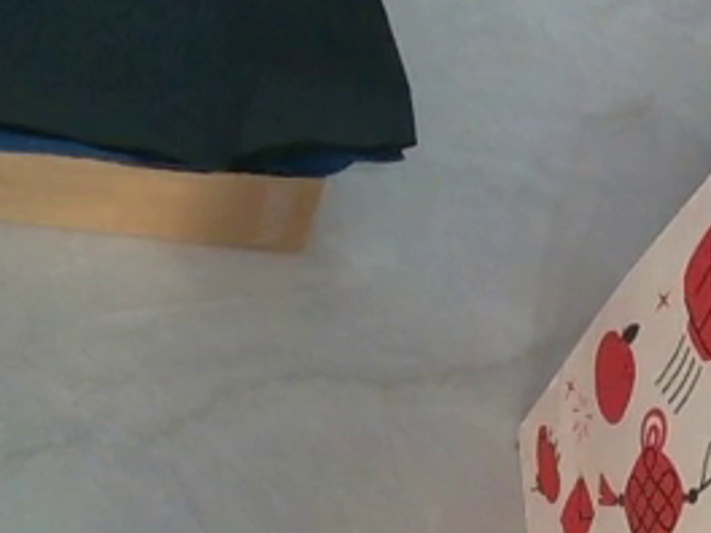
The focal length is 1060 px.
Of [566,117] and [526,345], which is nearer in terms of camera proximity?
[526,345]

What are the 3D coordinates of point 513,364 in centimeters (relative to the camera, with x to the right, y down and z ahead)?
(7.8, 4.8, 51.5)

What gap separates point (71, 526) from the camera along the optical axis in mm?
422

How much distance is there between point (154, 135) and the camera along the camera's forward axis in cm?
47.2

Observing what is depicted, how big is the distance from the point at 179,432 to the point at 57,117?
13.9 centimetres

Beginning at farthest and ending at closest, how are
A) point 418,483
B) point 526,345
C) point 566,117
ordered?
point 566,117, point 526,345, point 418,483

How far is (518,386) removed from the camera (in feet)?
1.67

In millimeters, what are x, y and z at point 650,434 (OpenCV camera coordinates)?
(101, 57, 351)

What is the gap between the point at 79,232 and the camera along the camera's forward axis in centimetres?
49.9

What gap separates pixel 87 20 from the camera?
51.2 cm

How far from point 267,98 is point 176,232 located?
0.07 metres

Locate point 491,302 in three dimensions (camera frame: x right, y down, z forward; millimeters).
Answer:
(69, 18, 534)

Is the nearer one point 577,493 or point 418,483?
point 577,493

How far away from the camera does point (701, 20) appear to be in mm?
706

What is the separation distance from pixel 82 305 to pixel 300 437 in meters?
0.11

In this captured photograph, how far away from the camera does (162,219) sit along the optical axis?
49.3 cm

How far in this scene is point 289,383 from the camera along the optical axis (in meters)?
0.48

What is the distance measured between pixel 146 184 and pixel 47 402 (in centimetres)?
10.0

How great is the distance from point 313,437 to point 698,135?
0.33 m

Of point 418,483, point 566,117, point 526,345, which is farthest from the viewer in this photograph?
point 566,117

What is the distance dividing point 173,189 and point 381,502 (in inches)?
6.32

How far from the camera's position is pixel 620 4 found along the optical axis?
69.3 cm

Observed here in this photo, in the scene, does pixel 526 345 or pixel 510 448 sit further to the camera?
pixel 526 345
